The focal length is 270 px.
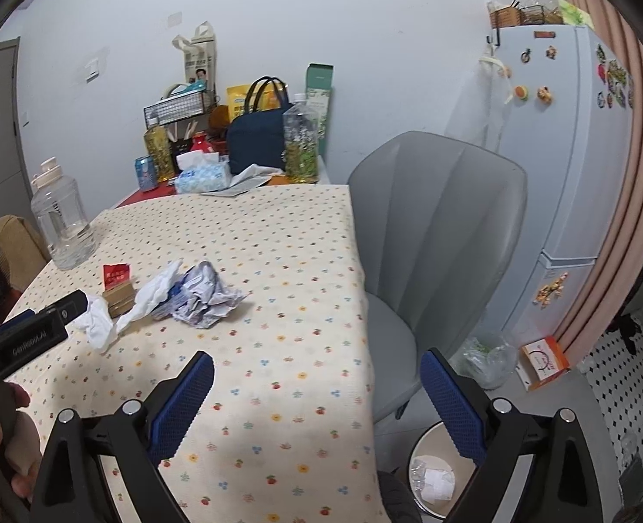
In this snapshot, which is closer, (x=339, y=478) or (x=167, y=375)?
(x=339, y=478)

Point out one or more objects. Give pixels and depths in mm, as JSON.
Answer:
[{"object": "trash bin", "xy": [438, 477], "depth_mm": 493}, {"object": "grey chair", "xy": [438, 221], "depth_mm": 567}]

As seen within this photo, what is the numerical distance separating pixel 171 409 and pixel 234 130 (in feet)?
2.45

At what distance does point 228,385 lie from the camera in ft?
0.71

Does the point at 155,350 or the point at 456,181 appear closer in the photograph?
the point at 155,350

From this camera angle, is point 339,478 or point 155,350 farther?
point 155,350

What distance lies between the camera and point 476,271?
423 millimetres

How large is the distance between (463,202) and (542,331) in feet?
3.17

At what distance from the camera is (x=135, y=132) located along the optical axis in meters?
0.88

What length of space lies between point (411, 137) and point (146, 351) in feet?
2.35

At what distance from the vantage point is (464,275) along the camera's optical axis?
460mm

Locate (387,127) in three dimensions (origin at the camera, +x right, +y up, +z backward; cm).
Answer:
(26.6, 54.6, -96.5)

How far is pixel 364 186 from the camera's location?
0.68m

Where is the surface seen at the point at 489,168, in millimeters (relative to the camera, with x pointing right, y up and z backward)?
(343, 193, -446)

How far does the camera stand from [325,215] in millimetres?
502

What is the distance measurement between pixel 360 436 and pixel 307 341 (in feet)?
0.36

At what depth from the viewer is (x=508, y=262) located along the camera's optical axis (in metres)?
0.37

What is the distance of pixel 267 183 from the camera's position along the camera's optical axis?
26.64 inches
